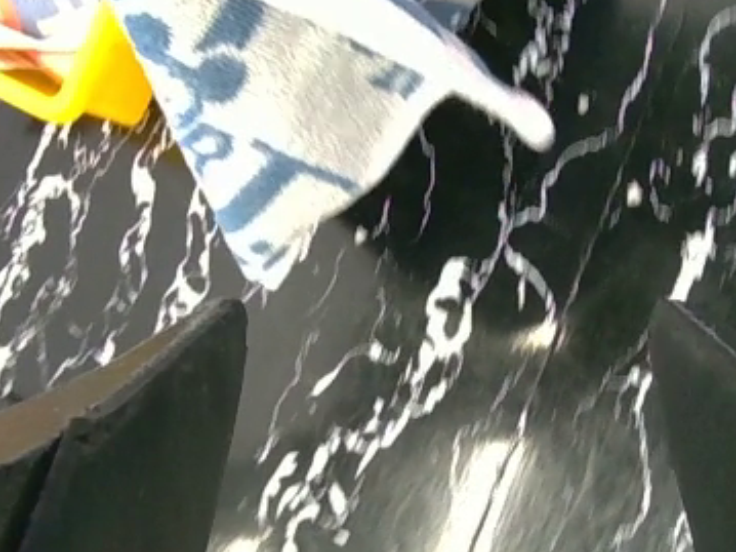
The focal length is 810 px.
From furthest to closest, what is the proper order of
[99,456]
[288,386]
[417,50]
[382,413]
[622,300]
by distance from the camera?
[288,386] > [382,413] > [622,300] > [417,50] > [99,456]

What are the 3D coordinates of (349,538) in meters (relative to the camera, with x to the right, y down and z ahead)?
(-0.007, 0.120, 0.380)

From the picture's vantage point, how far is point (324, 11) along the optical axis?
0.162 metres

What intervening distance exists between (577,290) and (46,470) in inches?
11.17

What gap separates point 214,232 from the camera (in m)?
0.452

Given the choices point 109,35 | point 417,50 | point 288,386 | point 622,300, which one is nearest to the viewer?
point 417,50

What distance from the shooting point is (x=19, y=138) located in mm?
556

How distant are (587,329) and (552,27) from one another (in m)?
0.142

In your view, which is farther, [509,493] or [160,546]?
[509,493]

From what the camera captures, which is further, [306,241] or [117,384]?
[306,241]

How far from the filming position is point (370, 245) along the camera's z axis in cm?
39.8

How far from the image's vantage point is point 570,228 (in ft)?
1.131

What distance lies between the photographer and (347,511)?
38.3 centimetres

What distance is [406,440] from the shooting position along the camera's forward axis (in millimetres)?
372

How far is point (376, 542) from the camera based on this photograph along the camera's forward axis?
14.68 inches

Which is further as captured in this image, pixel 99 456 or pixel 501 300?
pixel 501 300

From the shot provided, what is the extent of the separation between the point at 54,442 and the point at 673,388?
0.096m

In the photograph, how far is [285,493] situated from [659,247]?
8.35 inches

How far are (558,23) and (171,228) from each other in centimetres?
24.4

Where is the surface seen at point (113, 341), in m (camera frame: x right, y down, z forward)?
(-0.143, 0.036, 0.479)

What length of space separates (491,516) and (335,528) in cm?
7.9

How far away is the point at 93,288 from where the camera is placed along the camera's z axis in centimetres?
49.5

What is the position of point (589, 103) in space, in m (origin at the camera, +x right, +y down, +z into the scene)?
(0.100, -0.077, 0.349)
